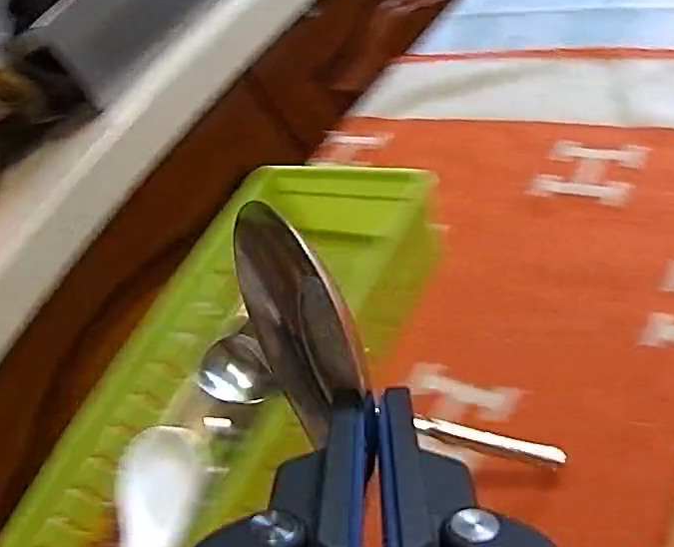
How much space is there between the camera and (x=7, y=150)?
532 millimetres

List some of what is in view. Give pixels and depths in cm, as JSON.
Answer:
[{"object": "green tray", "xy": [337, 188], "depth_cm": 32.9}, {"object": "large metal spoon", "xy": [296, 316], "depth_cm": 12.8}, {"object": "gold-coloured handle", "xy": [496, 442], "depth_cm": 22.3}, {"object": "white spoon", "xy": [155, 488], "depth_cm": 27.6}]

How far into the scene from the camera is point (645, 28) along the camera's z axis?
1.146 feet

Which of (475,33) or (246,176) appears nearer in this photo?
(475,33)

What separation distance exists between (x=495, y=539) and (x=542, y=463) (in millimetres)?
150

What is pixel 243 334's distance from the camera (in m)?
0.301

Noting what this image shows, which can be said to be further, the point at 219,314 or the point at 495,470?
the point at 219,314

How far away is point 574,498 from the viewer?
0.197 m

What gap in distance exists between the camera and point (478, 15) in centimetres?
47.1

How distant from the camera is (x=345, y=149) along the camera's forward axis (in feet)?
1.373

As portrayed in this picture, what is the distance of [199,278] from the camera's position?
33.3cm

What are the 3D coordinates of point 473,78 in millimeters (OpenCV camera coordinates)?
(94, -135, 401)

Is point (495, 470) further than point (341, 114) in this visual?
No

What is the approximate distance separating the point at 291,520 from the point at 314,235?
29.1 centimetres

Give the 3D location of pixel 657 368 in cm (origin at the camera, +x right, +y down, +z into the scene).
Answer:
(12.3, 3.8, 21.1)

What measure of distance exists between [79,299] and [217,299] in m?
0.142

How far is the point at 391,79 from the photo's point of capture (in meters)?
0.453

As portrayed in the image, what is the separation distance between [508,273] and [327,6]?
37.8cm
